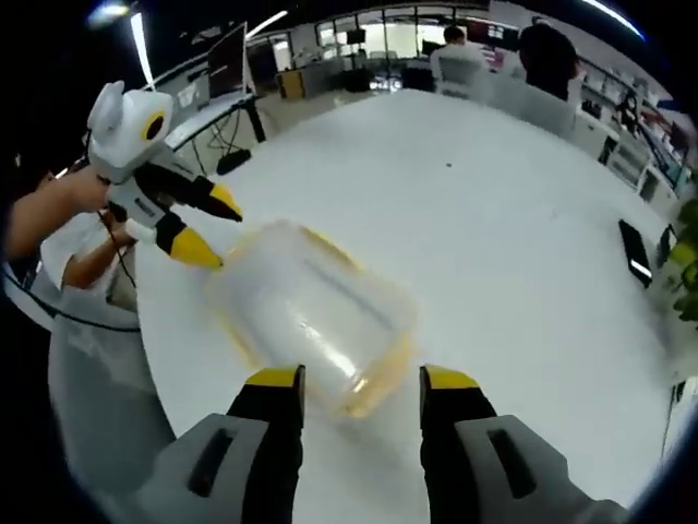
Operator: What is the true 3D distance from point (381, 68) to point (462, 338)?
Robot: A straight line from point (381, 68) to point (462, 338) would be 202.6 inches long.
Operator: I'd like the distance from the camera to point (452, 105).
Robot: Measured from the camera, point (452, 105) is 24.4 inches away.
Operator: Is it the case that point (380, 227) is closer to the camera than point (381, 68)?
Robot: yep
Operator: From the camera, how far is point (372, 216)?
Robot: From the viewpoint of this photo, point (372, 216) is 11.9 inches away.
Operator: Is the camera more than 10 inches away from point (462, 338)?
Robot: nope
